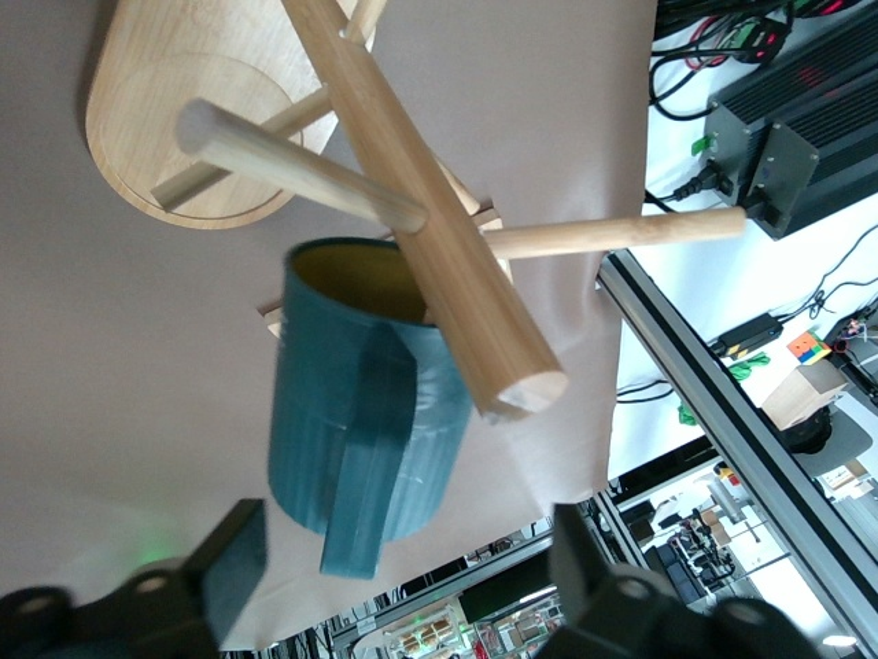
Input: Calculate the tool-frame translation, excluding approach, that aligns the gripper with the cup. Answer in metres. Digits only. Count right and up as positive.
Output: (-0.012, 0.045)
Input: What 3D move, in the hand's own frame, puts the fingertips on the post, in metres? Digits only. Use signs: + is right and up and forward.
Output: (0.015, 0.080, -0.014)
